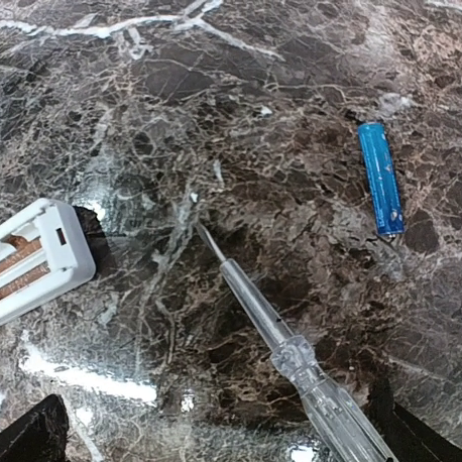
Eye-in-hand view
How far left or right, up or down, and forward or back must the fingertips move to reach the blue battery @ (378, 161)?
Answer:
6cm right, then 6cm up, then 5cm forward
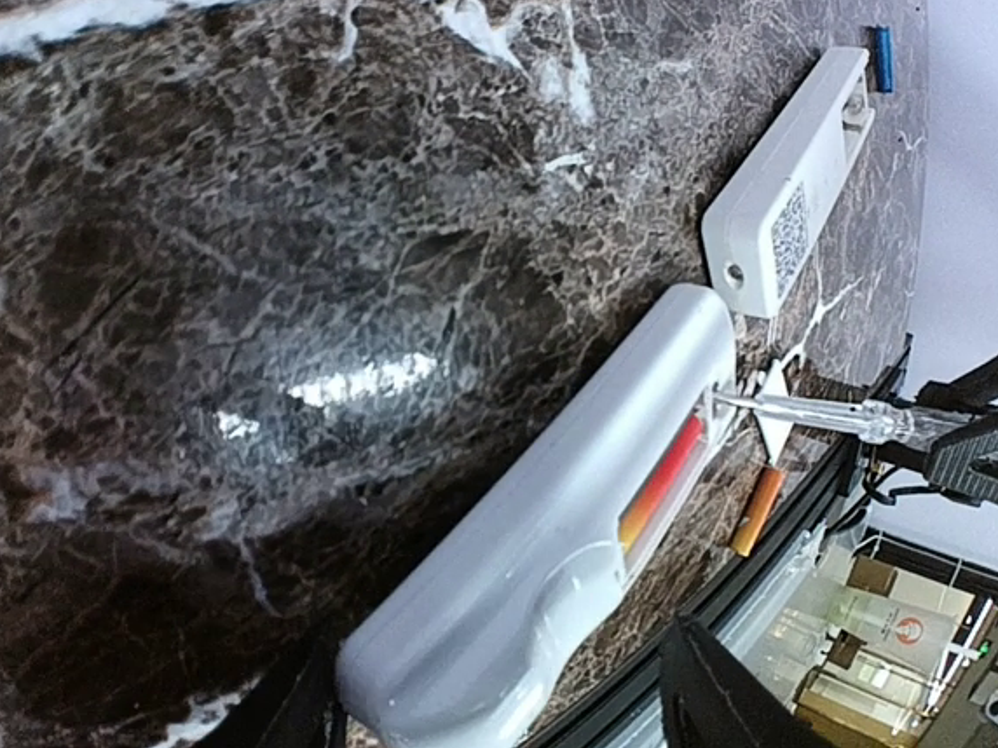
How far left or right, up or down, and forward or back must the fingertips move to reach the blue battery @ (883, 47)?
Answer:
24cm right, then 13cm up, then 27cm forward
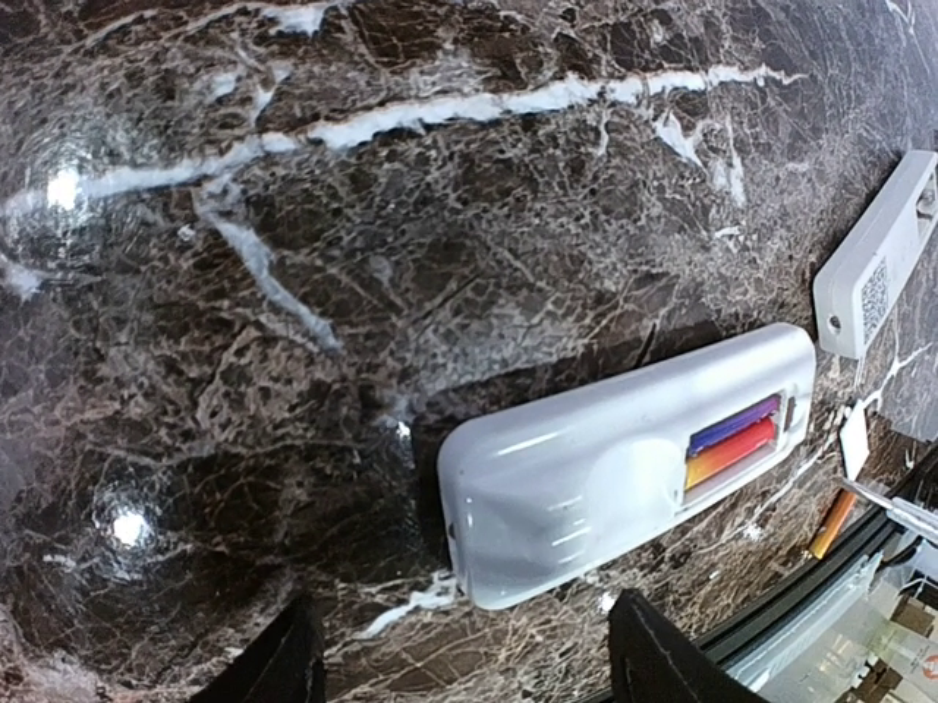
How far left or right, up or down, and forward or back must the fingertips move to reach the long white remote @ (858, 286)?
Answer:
14cm right, then 5cm up, then 8cm forward
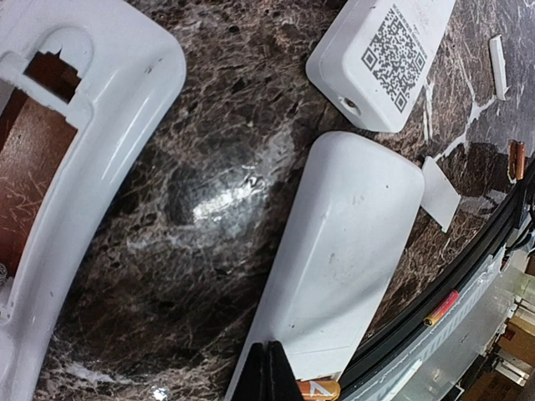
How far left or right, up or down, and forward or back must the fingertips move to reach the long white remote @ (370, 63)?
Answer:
3cm right, then 9cm up, then 2cm forward
